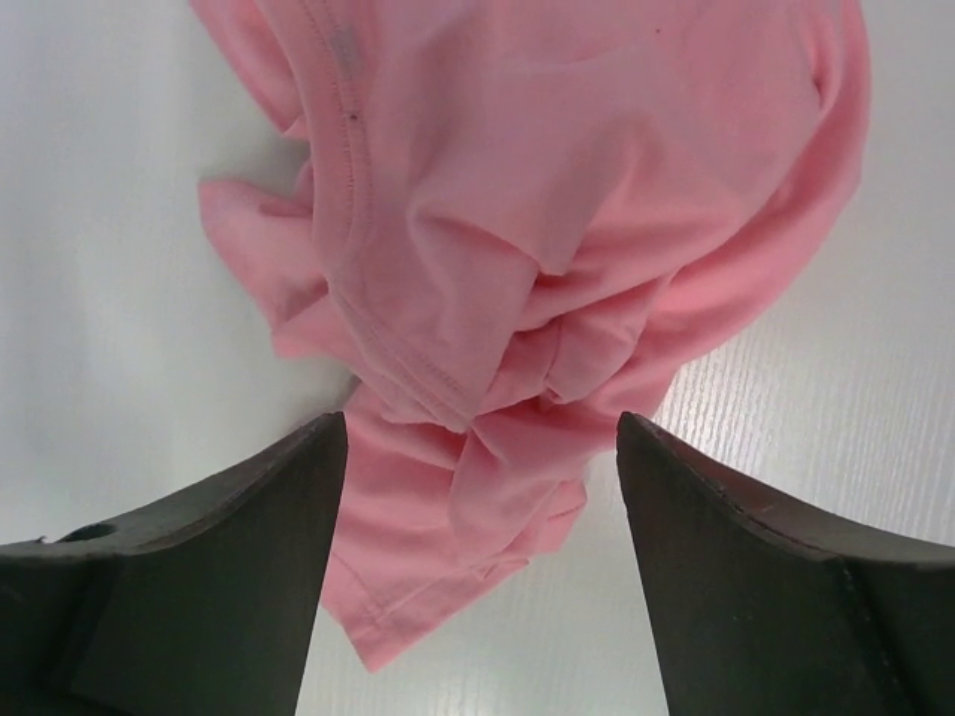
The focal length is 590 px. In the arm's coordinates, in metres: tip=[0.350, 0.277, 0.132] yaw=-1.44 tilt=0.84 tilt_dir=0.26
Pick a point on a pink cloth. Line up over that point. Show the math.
Pink cloth: at (552, 197)
Going straight down, the gripper lands at: (505, 393)
Error right in the picture ≈ 0.017 m
Error up in the picture ≈ 0.068 m
Picture right, in the arm's axes = (cos(yaw), sin(yaw)) = (cos(-1.44), sin(-1.44)) = (0.130, -0.991)
Picture up, in the arm's axes = (-sin(yaw), cos(yaw)) = (0.991, 0.130)
Move = error right * picture right + error up * picture up = 0.017 * (0.130, -0.991) + 0.068 * (0.991, 0.130) = (0.070, -0.008) m
Target = tip + move = (0.350, 0.277) + (0.070, -0.008) = (0.420, 0.269) m
Length of the move = sqrt(0.070^2 + (-0.008)^2) = 0.070 m
Lined up to begin with (within 0.02 m)? 0.070 >= 0.02, so no
